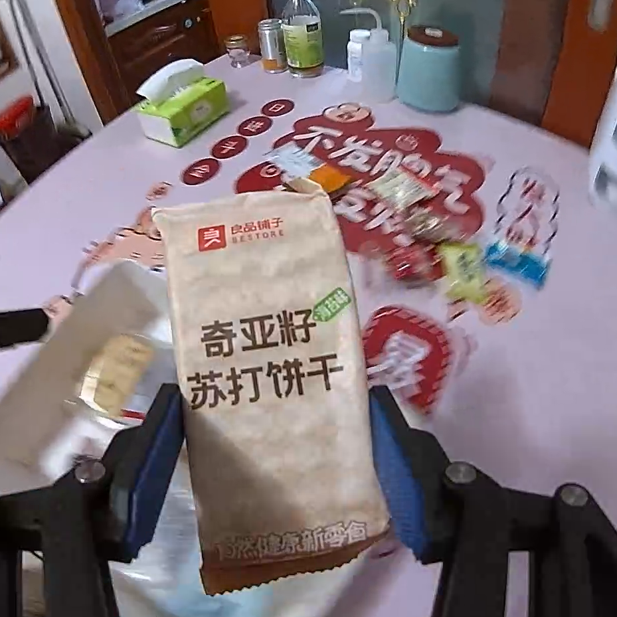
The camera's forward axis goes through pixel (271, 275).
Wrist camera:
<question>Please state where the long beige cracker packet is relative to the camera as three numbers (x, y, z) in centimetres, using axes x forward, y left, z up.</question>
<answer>(12.8, 0.2, -1.5)</answer>
